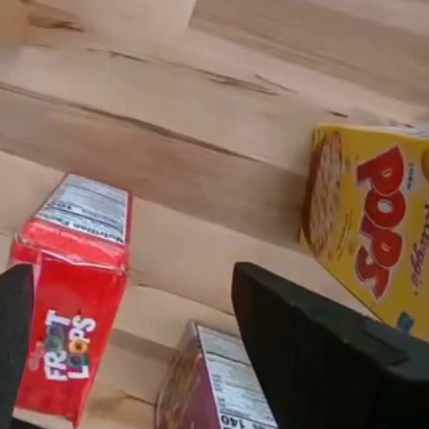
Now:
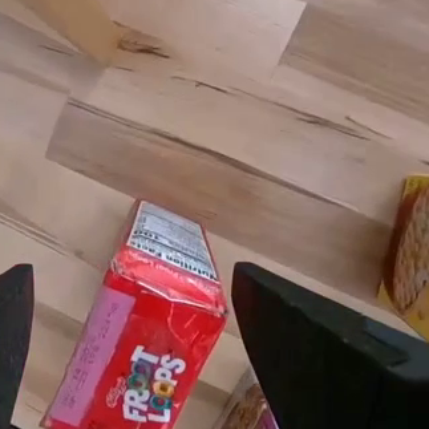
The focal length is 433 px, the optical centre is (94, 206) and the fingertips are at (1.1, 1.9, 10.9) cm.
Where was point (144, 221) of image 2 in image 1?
[62, 193]
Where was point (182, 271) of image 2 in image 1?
[87, 236]
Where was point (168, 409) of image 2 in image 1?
[85, 366]
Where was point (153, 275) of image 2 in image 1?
[57, 242]
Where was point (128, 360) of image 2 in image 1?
[42, 324]
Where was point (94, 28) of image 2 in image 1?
out of view
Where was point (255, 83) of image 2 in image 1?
[167, 49]
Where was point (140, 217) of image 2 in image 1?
[60, 189]
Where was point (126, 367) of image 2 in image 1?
[42, 331]
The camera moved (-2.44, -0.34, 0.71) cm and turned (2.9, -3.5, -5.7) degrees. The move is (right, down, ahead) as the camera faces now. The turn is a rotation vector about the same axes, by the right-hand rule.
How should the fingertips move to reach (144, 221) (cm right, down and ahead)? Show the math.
In image 1: (62, 193)
Lens distortion: small
Without the rotation = (62, 193) rotated by (-2.9, 3.5, 5.7) degrees = (89, 213)
Shift in x = 89 - 144 = -55 px
Pixels from centre = 89 - 94 = -5 px
Depth = (focal length * move right - pixels from centre * move ahead) / shift = (433 * (-2.44) - (-5) * 0.71) / (-55) = (-1056.52 - (-3.55)) / (-55) = -1052.97 / (-55) = 19.1 cm
Right of the camera = (x - centre x) * depth / focal length = (144 - 94) * 19.1 / 433 = 2.2 cm
Down from the camera = (y - centre y) * depth / focal length = (221 - 206) * 19.1 / 433 = 0.7 cm
From the fingertips = (right, down, depth) - fingertips = (2.2, 0.7, 19.1) - (1.1, 1.9, 10.9) = (1.1, -1.2, 8.2) cm
Between the fingers? no
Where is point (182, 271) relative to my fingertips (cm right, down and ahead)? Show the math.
In image 1: (87, 236)
Lens distortion: small
Without the rotation = (87, 236) rotated by (-2.9, 3.5, 5.7) degrees = (109, 259)
Shift in x = 109 - 182 = -73 px
Pixels from centre = 109 - 94 = 15 px
Depth = (focal length * move right - pixels from centre * move ahead) / shift = (433 * (-2.44) - 15 * 0.71) / (-73) = (-1056.52 - 10.65) / (-73) = -1067.17 / (-73) = 14.6 cm
Right of the camera = (x - centre x) * depth / focal length = (182 - 94) * 14.6 / 433 = 3.0 cm
Down from the camera = (y - centre y) * depth / focal length = (271 - 206) * 14.6 / 433 = 2.2 cm
From the fingertips = (right, down, depth) - fingertips = (3.0, 2.2, 14.6) - (1.1, 1.9, 10.9) = (1.9, 0.3, 3.7) cm
Between the fingers? no
